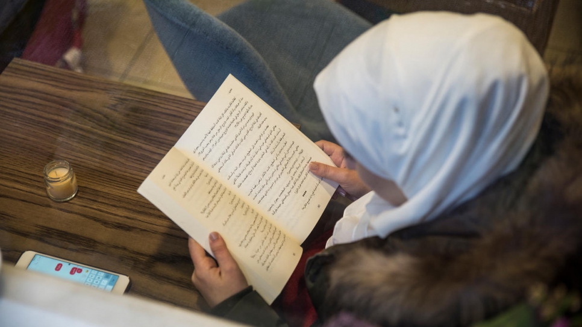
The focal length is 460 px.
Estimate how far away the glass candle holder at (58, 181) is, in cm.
87.3
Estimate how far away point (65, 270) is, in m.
0.802
